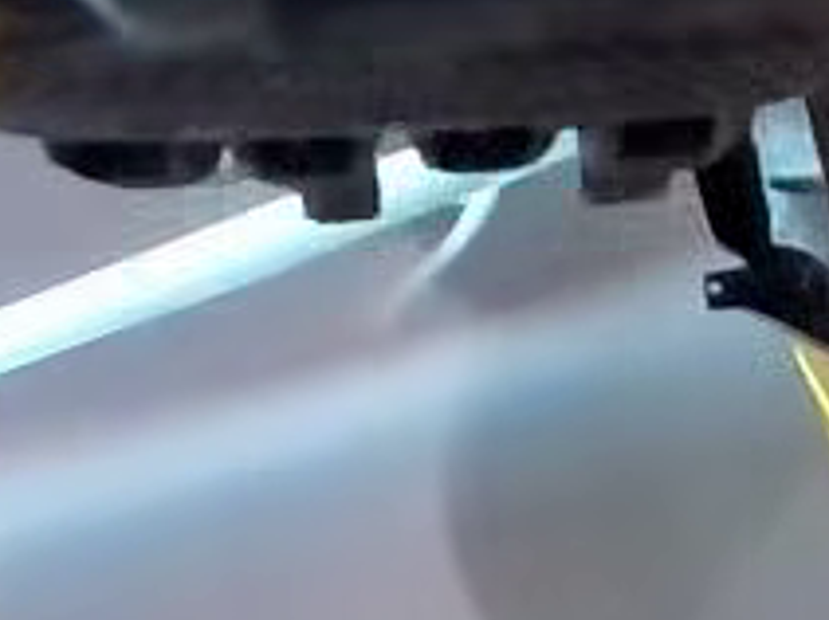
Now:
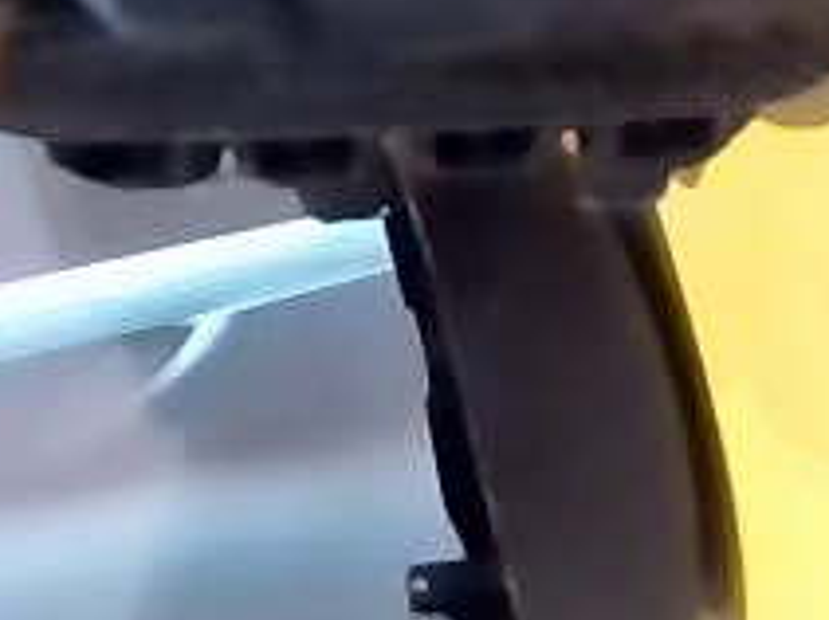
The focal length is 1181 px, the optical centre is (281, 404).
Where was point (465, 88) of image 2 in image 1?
on the gripper
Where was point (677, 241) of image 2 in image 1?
out of view
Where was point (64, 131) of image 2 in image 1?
on the gripper
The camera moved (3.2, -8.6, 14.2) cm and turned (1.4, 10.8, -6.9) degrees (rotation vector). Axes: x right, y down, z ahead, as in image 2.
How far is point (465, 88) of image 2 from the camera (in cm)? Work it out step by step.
In image 1: it moves with the camera, so can't triangulate
Depth ≈ 7.1 cm
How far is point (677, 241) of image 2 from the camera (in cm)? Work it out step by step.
In image 1: out of view, so can't triangulate
Depth ≈ 18.2 cm
